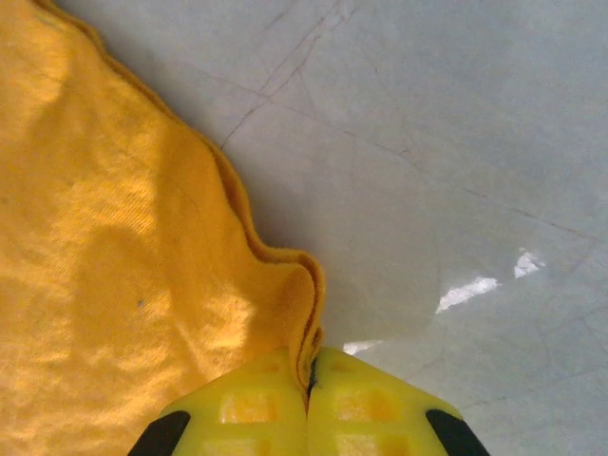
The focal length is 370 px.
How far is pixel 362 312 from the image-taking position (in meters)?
0.092

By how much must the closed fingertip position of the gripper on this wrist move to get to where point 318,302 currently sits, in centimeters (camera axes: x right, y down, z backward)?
(0.3, -1.8, 0.8)

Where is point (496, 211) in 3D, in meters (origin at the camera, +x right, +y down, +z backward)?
(0.038, -0.004, -0.072)

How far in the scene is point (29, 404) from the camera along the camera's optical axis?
14.6 cm

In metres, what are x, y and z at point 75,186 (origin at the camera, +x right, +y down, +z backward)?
(-0.057, -0.011, -0.094)

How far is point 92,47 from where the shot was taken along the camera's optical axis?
0.077m

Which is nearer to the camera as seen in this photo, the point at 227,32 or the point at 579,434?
the point at 227,32

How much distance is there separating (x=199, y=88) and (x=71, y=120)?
3.6 centimetres

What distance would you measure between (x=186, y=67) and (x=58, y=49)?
0.031 m

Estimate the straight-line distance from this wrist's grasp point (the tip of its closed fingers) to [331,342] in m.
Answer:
0.010

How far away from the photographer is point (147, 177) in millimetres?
88

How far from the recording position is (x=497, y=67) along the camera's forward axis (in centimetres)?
6.2

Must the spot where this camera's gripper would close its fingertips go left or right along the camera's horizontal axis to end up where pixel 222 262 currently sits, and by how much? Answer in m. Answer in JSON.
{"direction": "left", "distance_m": 0.020}

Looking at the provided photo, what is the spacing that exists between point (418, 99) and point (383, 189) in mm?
18

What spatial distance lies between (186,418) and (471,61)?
7.6 centimetres

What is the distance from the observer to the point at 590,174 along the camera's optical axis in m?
0.065

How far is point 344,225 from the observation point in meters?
0.082

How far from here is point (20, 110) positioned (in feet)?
0.298

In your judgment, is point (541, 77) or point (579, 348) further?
point (579, 348)

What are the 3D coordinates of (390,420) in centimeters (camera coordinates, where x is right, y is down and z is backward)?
(1.5, 3.1, -6.0)

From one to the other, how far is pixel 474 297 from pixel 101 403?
131 mm

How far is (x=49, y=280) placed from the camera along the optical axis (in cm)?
11.3

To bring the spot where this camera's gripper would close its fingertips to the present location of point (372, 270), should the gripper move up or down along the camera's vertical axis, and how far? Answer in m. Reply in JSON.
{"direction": "up", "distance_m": 0.026}

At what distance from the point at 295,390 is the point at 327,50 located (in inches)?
2.47

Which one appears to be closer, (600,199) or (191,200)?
(600,199)
